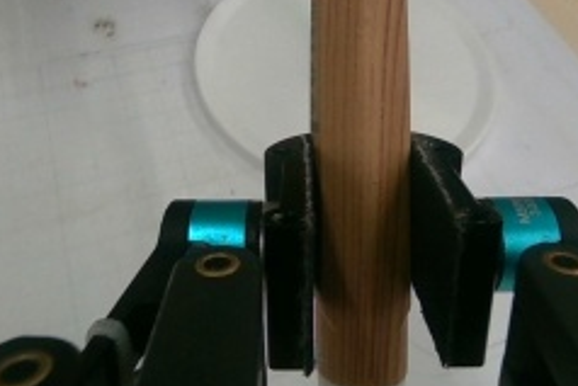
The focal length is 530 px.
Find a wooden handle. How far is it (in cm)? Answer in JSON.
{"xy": [358, 15], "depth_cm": 8.8}
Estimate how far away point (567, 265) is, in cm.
6.7
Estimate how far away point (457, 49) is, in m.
0.379
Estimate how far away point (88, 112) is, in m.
0.330
